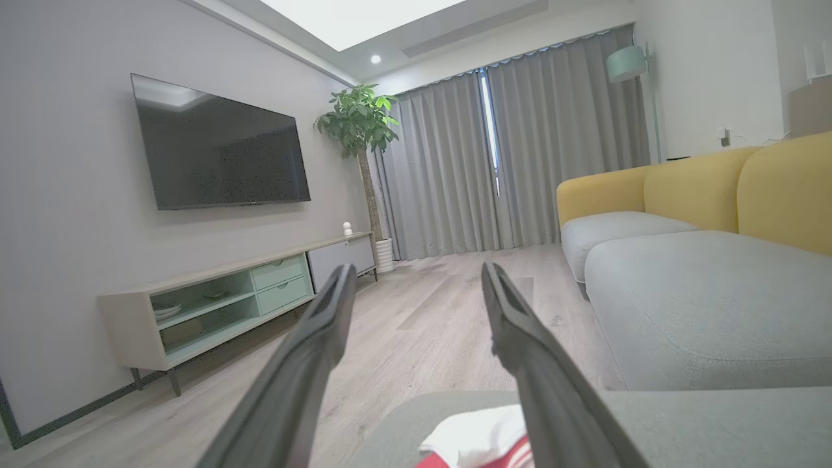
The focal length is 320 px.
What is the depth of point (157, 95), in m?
1.691
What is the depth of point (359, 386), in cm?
126.3
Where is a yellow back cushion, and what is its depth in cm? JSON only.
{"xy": [772, 218], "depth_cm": 106.9}
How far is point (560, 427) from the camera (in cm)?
6.1
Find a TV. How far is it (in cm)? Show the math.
Pixel: (221, 143)
Endpoints: (218, 96), (225, 205)
Size in the image = √((225 - 218)² + (205 - 96)²) = 109 px
Real size ≈ 72.2 cm
Depth = focal length × real size / size in the image = 320 × 72.2 / 109 = 212.0 cm
